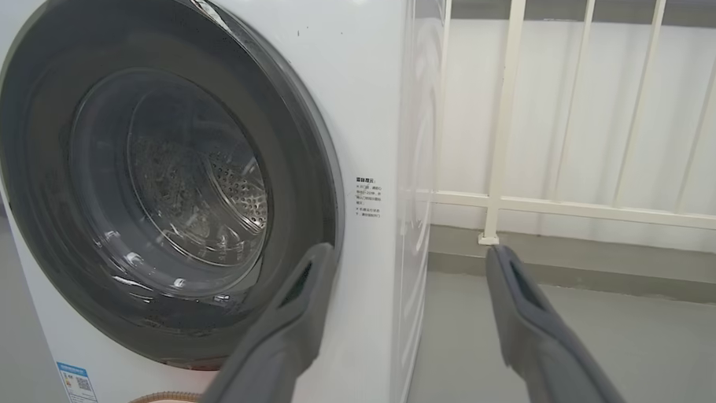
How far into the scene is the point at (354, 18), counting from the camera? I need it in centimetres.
39.6
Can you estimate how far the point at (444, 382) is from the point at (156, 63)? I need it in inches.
30.2
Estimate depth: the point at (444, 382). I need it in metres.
0.805
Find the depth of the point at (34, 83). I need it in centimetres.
50.1
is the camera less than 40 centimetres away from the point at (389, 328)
No
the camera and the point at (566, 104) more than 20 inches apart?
Yes
